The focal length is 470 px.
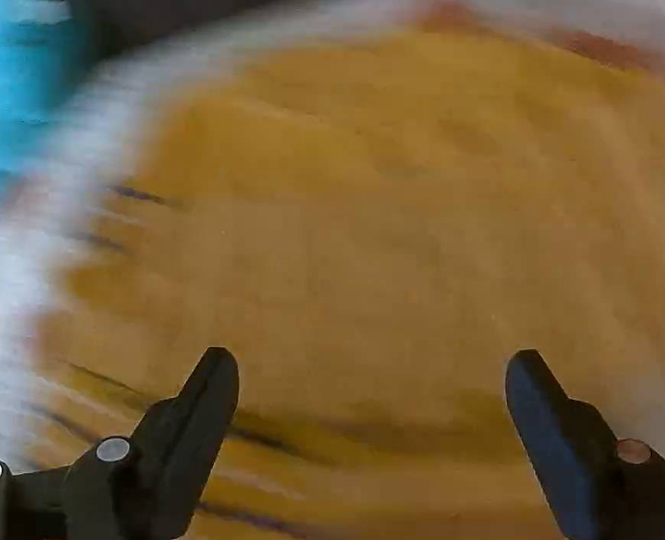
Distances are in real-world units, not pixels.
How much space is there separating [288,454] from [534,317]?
0.393 ft

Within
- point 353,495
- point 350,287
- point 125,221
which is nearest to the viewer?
point 353,495

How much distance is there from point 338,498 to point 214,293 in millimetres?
123

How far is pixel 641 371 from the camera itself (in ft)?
0.51

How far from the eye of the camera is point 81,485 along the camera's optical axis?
0.07m

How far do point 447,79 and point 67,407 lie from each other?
311 millimetres

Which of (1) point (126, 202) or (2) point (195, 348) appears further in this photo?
(1) point (126, 202)

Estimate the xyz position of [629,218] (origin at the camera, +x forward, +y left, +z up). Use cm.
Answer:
(17.8, -13.0, 2.0)

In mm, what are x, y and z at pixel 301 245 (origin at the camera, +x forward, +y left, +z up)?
(242, 16, 13)

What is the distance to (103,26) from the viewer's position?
0.45 m

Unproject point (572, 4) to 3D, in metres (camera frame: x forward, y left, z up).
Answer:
(0.260, -0.166, 0.184)

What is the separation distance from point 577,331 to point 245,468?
156 mm

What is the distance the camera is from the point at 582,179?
0.633 ft

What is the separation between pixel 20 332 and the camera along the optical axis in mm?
327

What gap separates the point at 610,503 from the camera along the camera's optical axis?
62 millimetres

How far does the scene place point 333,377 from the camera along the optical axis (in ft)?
0.67

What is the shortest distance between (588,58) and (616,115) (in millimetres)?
44

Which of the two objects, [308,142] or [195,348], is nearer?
[195,348]

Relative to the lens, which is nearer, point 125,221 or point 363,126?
point 363,126

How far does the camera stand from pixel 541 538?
0.474ft

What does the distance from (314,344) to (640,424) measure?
0.478 ft

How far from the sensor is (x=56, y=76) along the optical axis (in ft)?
1.39

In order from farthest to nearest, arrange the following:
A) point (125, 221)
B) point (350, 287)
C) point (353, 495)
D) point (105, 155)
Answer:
point (105, 155) > point (125, 221) > point (350, 287) > point (353, 495)
